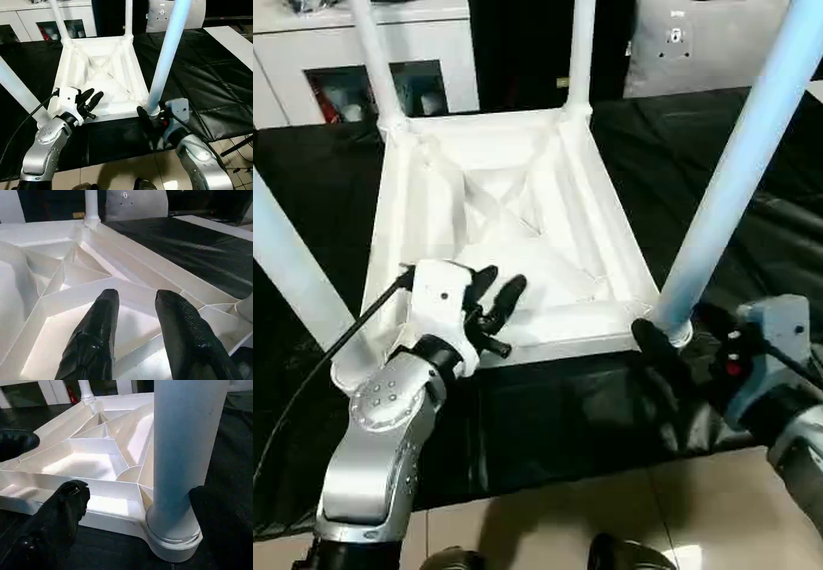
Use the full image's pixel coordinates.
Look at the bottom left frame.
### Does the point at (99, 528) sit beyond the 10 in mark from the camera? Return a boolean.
False

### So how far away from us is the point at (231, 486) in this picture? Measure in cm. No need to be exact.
22 cm

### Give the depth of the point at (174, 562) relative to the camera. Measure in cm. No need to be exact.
15 cm

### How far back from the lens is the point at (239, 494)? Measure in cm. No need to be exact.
21 cm

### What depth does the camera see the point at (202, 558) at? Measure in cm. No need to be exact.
15 cm

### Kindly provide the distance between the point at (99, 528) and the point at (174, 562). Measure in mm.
94 mm

